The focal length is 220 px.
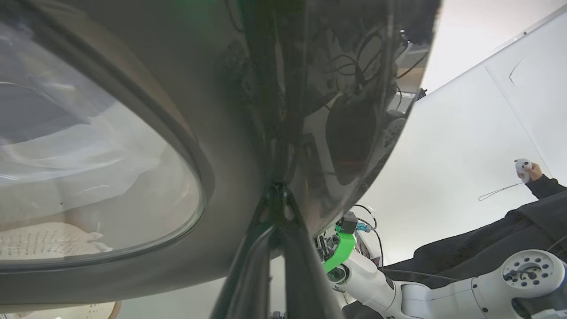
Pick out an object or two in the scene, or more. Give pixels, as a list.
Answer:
- screw-ringed joint cap (527, 270)

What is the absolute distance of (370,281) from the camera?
1.203 ft

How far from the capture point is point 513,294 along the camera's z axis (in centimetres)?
28.4
